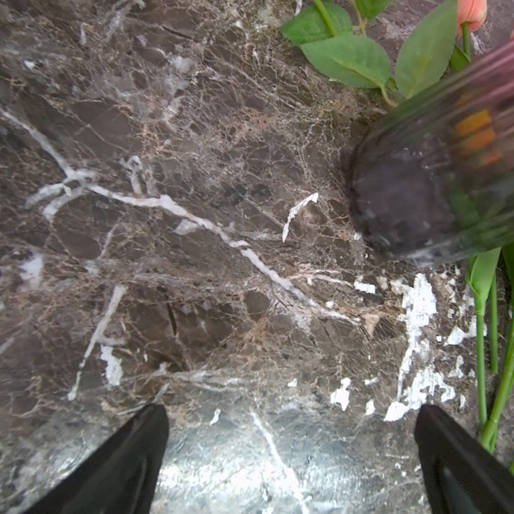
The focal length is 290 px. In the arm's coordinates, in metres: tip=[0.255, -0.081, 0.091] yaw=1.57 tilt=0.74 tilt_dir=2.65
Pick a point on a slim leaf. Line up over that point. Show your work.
Slim leaf: at (349, 58)
Spot straight below the gripper: (236, 371)
Offset right in the image ≈ 0.070 m
Offset up in the image ≈ 0.197 m
Image right, in the arm's axes = (cos(yaw), sin(yaw)) = (cos(1.57), sin(1.57)) = (0.001, 1.000)
Image up, in the arm's axes = (-sin(yaw), cos(yaw)) = (-1.000, 0.001)
Move = offset right × image right + offset up × image up = 0.070 × (0.001, 1.000) + 0.197 × (-1.000, 0.001) = (-0.197, 0.070) m
Goal = tip + move = (0.255, -0.081) + (-0.197, 0.070) = (0.058, -0.011) m
Length of the move = √((-0.197)² + 0.070²) = 0.209 m
Lined up before moving (within 0.02 m)? 0.209 ≥ 0.02, so no
